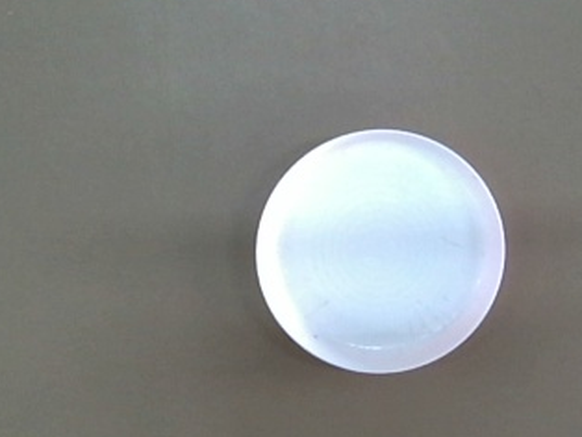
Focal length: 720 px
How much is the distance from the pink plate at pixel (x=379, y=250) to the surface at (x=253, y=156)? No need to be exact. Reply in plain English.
Straight-line distance, the pink plate at pixel (x=379, y=250) to the surface at (x=253, y=156): 0.12 m.
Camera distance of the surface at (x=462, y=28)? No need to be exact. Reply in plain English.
From where the picture was taken, the surface at (x=462, y=28) is about 0.52 m away.
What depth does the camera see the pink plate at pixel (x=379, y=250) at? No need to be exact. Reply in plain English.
The pink plate at pixel (x=379, y=250) has a depth from the camera of 0.54 m.
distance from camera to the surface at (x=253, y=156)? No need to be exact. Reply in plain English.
The z-distance from the camera to the surface at (x=253, y=156) is 0.54 m.
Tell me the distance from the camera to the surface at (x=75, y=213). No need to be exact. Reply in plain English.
Looking through the camera, the surface at (x=75, y=213) is about 0.56 m away.
